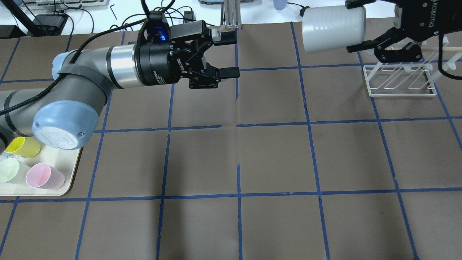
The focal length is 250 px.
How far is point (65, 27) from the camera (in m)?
1.24
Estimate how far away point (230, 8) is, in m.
0.97
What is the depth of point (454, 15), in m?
0.33
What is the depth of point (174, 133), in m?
0.89
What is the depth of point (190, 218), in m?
0.77
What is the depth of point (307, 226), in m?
0.74
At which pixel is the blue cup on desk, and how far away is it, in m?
(279, 5), 1.189 m
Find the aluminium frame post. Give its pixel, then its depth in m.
(232, 9), 0.978 m
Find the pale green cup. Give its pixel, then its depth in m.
(16, 171), 0.792 m
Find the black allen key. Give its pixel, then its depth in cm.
(110, 7), 129.0 cm
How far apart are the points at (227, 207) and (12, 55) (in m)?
1.14
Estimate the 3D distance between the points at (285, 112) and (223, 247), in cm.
48.7
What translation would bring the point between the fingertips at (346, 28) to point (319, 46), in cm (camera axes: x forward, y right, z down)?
0.9, -3.9, 2.5
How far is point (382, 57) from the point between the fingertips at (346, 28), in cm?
7.3
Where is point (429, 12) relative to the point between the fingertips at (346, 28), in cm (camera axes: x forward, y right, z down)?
-4.0, 9.8, -0.7
